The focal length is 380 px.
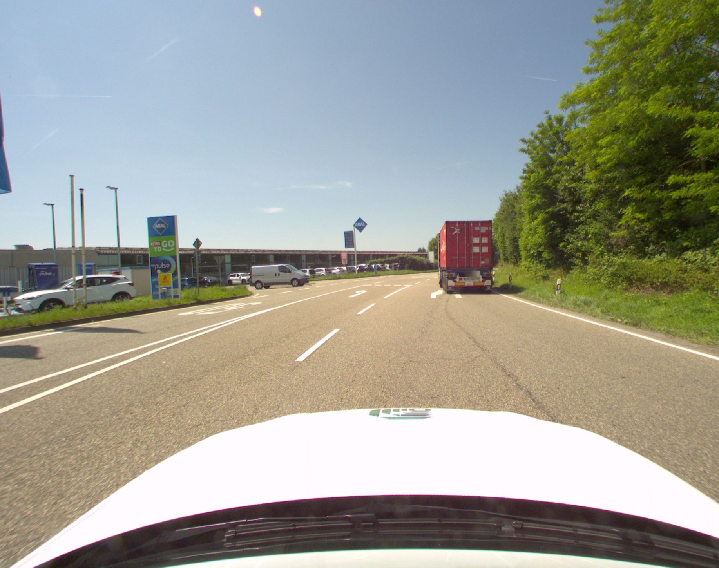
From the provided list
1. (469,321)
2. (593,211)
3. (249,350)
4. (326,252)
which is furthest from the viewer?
(326,252)

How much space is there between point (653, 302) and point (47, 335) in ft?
53.3

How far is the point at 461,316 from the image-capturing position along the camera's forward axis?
37.0ft

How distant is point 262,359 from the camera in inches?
254

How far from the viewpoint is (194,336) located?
29.2ft

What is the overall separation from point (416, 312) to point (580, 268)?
39.1ft

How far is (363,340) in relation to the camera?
7.85 metres

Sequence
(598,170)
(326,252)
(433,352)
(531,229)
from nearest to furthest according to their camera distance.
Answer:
(433,352), (598,170), (531,229), (326,252)

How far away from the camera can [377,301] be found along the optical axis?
54.1 feet

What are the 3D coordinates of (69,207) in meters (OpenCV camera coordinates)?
(-9.60, -2.54, 13.58)

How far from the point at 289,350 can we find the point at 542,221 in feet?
62.1

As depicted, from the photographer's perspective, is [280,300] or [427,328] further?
[280,300]

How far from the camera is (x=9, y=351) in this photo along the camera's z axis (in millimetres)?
7894

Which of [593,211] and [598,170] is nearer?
[598,170]

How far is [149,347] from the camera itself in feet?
25.7

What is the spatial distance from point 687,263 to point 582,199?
7.69 m

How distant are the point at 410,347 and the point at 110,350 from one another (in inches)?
221

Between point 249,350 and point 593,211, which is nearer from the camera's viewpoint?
point 249,350

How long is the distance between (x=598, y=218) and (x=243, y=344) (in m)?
17.6

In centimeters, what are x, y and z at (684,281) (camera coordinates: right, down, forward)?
(989, -5, 1067)

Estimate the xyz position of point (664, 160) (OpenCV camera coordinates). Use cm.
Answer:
(1169, -465, 1325)

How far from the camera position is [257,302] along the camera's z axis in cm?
1690

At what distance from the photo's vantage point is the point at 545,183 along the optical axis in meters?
20.5
